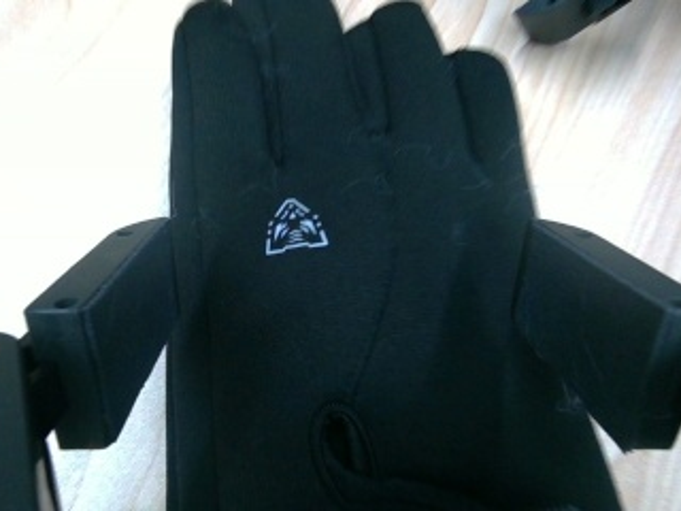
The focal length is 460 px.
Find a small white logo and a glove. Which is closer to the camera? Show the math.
Small white logo: at (294, 228), depth: about 13.6 cm
Glove: at (367, 397), depth: about 11.4 cm
Compare the depths: 11.4 < 13.6
Answer: glove
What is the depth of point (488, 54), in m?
0.165
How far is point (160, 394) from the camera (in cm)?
11.5
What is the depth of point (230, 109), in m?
0.151
